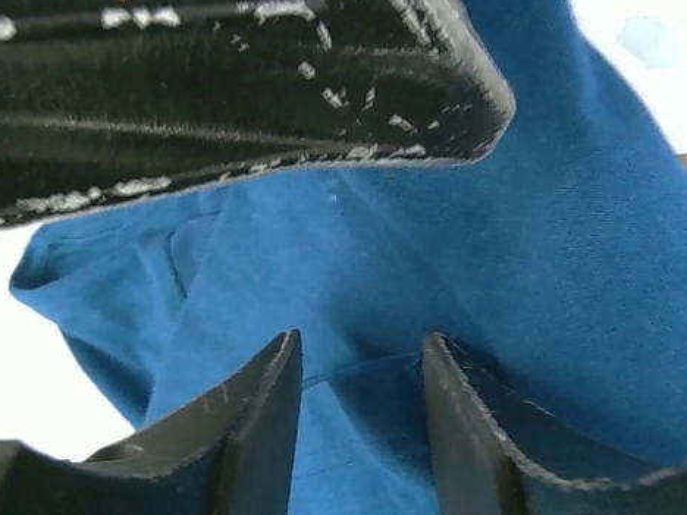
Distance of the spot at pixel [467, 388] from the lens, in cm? 10.1cm
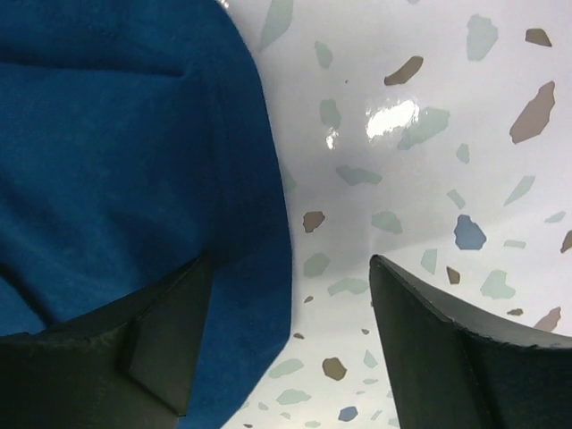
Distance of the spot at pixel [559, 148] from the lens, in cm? 13.6cm
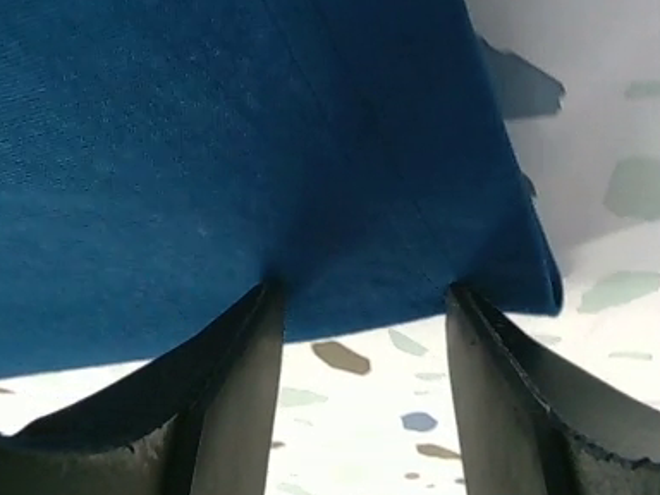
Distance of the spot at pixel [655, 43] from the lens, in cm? 9.5cm
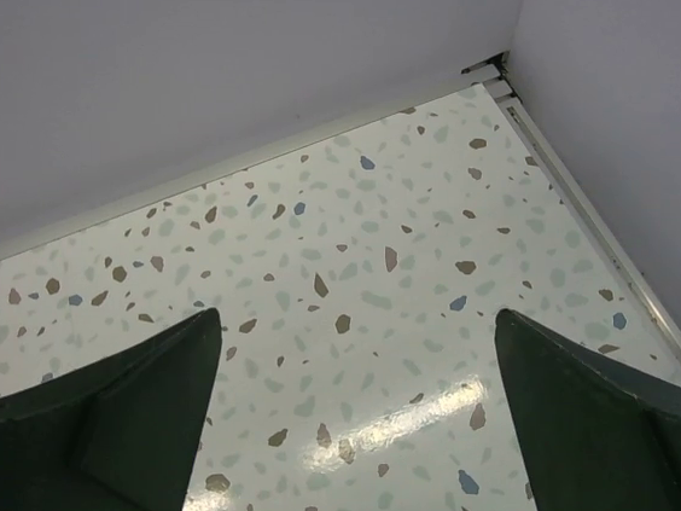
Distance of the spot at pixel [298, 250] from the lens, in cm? 48.5cm
